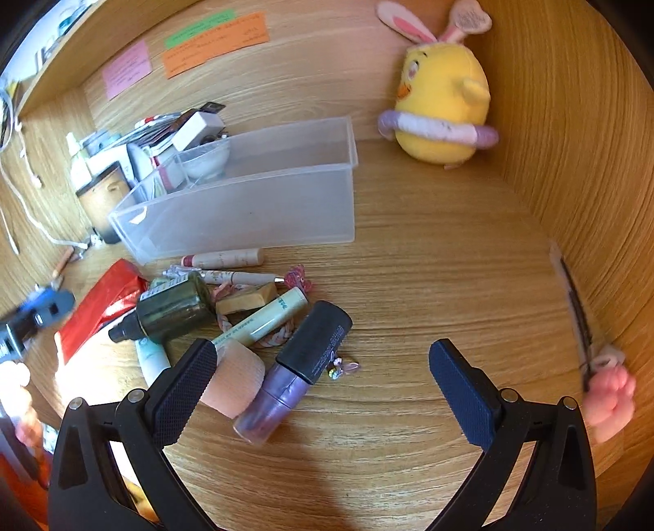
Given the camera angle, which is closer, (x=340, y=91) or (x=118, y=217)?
(x=118, y=217)

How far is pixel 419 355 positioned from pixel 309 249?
126 millimetres

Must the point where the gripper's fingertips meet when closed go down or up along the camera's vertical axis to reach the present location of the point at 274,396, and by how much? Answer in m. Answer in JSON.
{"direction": "down", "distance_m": 0.026}

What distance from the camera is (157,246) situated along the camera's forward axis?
9.04 inches

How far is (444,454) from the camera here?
0.306 feet

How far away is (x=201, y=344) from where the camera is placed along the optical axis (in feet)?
0.31

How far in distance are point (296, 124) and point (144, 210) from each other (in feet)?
0.66

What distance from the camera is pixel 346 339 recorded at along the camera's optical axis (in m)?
0.15

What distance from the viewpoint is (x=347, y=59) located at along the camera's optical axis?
0.29 meters

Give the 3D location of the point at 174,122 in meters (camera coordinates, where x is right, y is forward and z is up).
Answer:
(-0.241, 0.306, 0.242)

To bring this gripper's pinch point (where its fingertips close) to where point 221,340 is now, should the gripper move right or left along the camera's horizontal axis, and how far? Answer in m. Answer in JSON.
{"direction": "left", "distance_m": 0.063}

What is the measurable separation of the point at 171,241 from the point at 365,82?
0.37m

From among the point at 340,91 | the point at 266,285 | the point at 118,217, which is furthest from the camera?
the point at 340,91

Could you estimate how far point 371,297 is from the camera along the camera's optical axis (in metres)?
0.17

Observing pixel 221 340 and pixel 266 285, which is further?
pixel 266 285

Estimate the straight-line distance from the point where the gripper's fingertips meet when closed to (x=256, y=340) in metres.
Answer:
0.05

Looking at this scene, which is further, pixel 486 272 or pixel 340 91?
pixel 340 91

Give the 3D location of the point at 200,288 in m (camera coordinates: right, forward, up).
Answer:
(-0.084, 0.160, -0.011)

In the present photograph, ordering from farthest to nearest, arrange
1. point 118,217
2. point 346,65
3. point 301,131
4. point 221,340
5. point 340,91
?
point 340,91, point 346,65, point 301,131, point 118,217, point 221,340

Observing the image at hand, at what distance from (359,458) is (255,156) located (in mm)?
339

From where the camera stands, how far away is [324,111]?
1.203 feet

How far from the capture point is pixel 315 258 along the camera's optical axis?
0.21 metres

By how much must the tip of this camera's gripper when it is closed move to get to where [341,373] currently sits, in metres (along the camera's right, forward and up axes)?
(0.010, 0.006, -0.021)

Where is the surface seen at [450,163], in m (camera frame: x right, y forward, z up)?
(0.165, 0.274, 0.139)

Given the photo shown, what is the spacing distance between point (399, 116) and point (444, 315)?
222 mm

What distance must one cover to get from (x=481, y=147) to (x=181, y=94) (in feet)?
1.64

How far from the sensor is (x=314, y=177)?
167 mm
